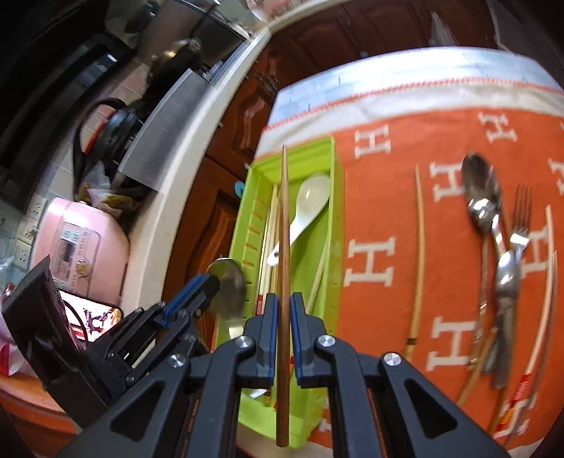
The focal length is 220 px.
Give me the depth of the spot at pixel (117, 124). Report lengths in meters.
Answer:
approximately 0.358 m
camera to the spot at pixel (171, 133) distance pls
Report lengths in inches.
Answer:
approximately 14.2 in
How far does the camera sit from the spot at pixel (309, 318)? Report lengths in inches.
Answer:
approximately 3.9 in
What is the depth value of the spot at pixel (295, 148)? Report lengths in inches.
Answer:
approximately 9.3 in
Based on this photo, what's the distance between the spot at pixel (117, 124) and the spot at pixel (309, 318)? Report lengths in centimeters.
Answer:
approximately 59.7 cm
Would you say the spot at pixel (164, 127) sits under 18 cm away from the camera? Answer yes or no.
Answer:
no
